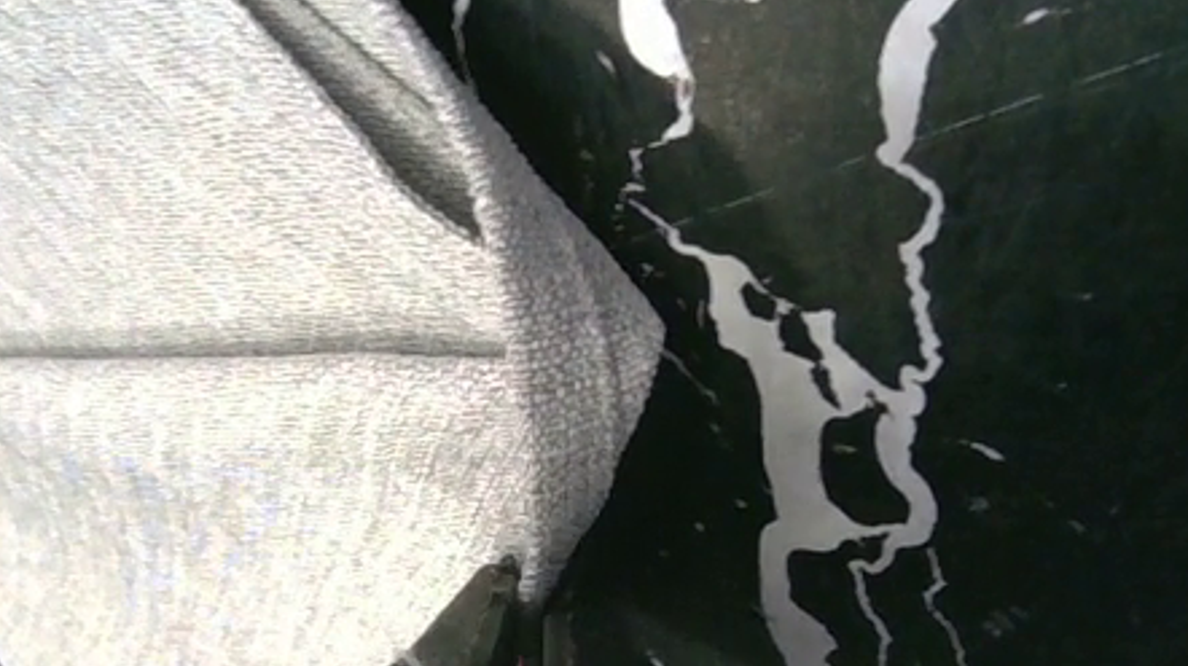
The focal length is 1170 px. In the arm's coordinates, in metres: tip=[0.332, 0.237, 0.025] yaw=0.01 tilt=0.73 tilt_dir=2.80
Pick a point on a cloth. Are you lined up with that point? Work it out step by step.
Cloth: pixel (200, 312)
Where the gripper would land, going straight down: (575, 549)
Gap right in the picture ≈ -0.074 m
Gap up in the picture ≈ 0.011 m
Picture right, in the arm's axes = (cos(yaw), sin(yaw)) = (cos(0.01), sin(0.01)) = (1.000, 0.010)
Picture up, in the arm's axes = (-sin(yaw), cos(yaw)) = (-0.010, 1.000)
Move = gap right · picture right + gap up · picture up = -0.074 · (1.000, 0.010) + 0.011 · (-0.010, 1.000) = (-0.074, 0.010) m
Target = tip + move = (0.332, 0.237) + (-0.074, 0.010) = (0.258, 0.247) m
Length of the move = √((-0.074)² + 0.010²) = 0.075 m
Lined up (within 0.02 m)? 0.075 ≥ 0.02, so no
